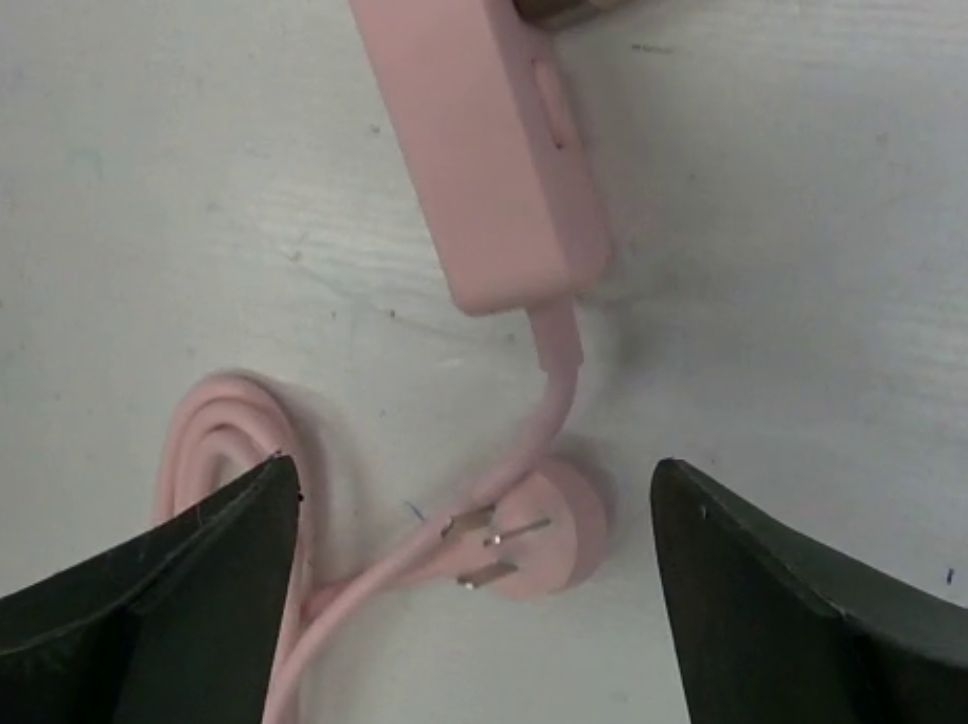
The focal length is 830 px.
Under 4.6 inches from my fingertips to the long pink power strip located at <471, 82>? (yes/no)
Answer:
Yes
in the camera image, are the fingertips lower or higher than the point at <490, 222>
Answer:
Lower
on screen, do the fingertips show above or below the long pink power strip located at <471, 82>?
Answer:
Below
